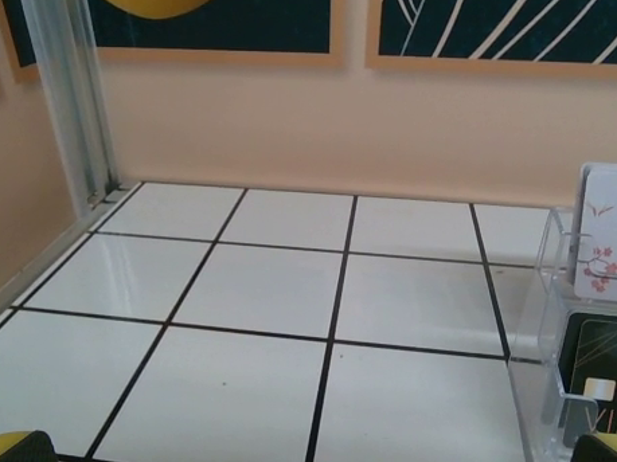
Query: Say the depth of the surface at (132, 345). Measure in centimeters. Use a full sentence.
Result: Seen from the camera, the surface at (132, 345) lies at a depth of 30.1 centimeters.
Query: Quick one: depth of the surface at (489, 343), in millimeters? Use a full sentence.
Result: The depth of the surface at (489, 343) is 303 millimeters.
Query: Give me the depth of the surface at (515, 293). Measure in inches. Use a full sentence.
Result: In camera coordinates, the surface at (515, 293) has a depth of 13.6 inches.
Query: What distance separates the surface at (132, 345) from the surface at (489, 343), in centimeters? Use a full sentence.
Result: The direct distance between the surface at (132, 345) and the surface at (489, 343) works out to 20.6 centimeters.
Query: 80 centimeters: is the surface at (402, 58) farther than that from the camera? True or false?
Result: False.
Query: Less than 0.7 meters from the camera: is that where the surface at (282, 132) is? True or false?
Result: True.
